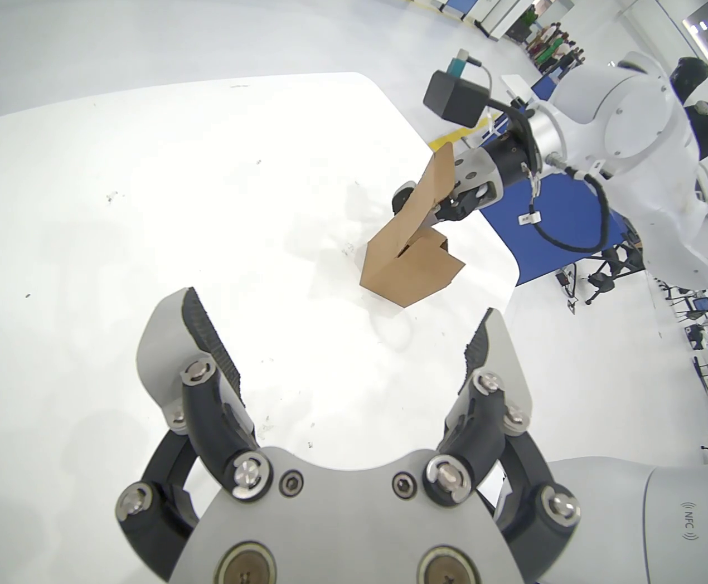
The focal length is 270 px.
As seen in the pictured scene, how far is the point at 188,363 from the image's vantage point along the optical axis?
8.0 cm

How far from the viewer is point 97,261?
218 millimetres

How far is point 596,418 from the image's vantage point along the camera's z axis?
2166 millimetres

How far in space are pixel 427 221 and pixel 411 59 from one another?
11.709 ft

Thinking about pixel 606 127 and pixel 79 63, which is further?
pixel 79 63

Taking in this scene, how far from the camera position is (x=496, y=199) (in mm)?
299

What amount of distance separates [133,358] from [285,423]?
5.66 inches

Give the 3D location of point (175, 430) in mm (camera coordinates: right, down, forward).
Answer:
(-53, 41, 74)

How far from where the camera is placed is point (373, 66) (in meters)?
2.295

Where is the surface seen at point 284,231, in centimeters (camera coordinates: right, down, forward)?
(-8.8, -7.6, 33.3)

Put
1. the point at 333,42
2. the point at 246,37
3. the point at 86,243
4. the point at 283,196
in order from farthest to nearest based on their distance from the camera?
1. the point at 333,42
2. the point at 246,37
3. the point at 283,196
4. the point at 86,243

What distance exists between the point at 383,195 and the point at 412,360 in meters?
0.281

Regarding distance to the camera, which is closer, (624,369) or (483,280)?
(483,280)

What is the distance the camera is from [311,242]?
13.77 inches

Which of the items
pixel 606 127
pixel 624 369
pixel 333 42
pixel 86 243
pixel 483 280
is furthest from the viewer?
pixel 624 369

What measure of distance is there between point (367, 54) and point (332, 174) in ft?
8.939

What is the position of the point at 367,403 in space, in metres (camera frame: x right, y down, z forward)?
(0.015, 0.128, 0.303)

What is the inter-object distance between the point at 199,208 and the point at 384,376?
29.0 cm

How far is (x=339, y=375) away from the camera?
298mm

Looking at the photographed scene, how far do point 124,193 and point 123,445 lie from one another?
0.232 m

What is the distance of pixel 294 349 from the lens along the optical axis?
28.3cm

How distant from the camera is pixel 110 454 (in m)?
0.177

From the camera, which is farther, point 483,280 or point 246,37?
point 246,37
